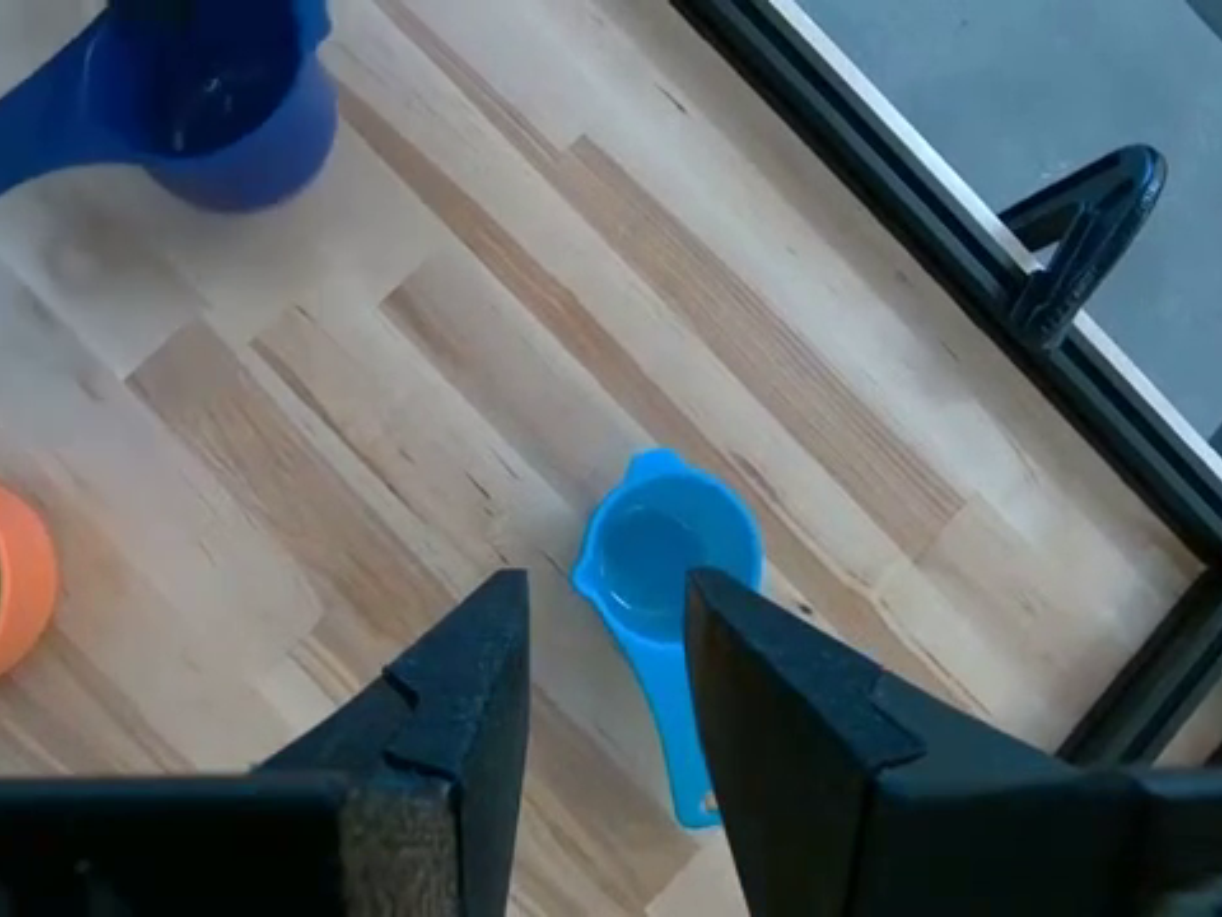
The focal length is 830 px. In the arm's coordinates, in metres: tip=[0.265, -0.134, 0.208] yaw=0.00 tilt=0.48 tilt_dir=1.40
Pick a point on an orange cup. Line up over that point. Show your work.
Orange cup: pixel (8, 592)
Spot straight below the gripper: (517, 576)
Gap right in the image ≈ -0.164 m
Gap up in the image ≈ -0.005 m
Image right, in the arm's axes = (cos(yaw), sin(yaw)) = (cos(0.00), sin(0.00)) = (1.000, 0.000)
Image up, in the arm's axes = (-sin(yaw), cos(yaw)) = (0.000, 1.000)
Move = gap right · image right + gap up · image up = -0.164 · (1.000, 0.000) + (-0.005) · (0.000, 1.000) = (-0.164, -0.005) m
New position = tip + move = (0.265, -0.134) + (-0.164, -0.005) = (0.101, -0.139) m
Distance to move = √((-0.164)² + (-0.005)²) = 0.164 m
Lined up before moving (within 0.02 m)? 0.164 ≥ 0.02, so no
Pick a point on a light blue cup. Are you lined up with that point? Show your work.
Light blue cup: pixel (668, 559)
Spot straight below the gripper: (517, 576)
Gap right in the image ≈ 0.056 m
Gap up in the image ≈ 0.007 m
Image right, in the arm's axes = (cos(yaw), sin(yaw)) = (cos(0.00), sin(0.00)) = (1.000, 0.000)
Image up, in the arm's axes = (-sin(yaw), cos(yaw)) = (0.000, 1.000)
Move = gap right · image right + gap up · image up = 0.056 · (1.000, 0.000) + 0.007 · (0.000, 1.000) = (0.056, 0.007) m
New position = tip + move = (0.265, -0.134) + (0.056, 0.007) = (0.321, -0.127) m
Distance to move = √(0.056² + 0.007²) = 0.056 m
Lined up (within 0.02 m)? 0.056 ≥ 0.02, so no
